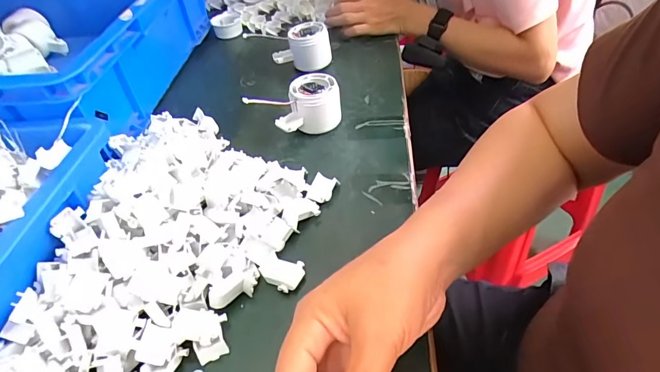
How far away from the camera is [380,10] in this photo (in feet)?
2.07

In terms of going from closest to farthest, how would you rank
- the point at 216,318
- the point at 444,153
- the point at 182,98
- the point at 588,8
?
1. the point at 216,318
2. the point at 182,98
3. the point at 588,8
4. the point at 444,153

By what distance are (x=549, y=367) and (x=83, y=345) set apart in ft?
1.11

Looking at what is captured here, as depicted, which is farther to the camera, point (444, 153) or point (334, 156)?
point (444, 153)

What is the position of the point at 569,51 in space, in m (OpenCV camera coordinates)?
(0.407, -0.228, 0.680)

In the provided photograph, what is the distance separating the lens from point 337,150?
1.470 feet

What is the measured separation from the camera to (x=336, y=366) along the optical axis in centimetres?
24.7

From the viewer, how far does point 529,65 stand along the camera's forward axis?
0.57 metres

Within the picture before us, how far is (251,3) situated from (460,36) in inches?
16.02

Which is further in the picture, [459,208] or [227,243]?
[227,243]

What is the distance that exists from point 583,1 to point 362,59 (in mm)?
371

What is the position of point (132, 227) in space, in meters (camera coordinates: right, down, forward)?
(-0.160, 0.033, 0.323)

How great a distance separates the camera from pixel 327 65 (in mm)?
610

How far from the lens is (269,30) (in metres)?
0.68

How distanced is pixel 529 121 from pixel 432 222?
0.15m

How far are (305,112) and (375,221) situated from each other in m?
0.16

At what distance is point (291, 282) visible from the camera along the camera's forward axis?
32.7 cm

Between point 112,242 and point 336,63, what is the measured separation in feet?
1.34

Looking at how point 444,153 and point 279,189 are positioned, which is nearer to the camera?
point 279,189

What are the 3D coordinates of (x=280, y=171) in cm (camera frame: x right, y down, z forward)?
(-5.1, -1.5, 41.2)

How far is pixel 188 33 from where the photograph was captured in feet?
2.07

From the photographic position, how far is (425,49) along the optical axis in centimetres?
63.0

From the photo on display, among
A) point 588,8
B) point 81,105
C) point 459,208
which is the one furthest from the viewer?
point 588,8
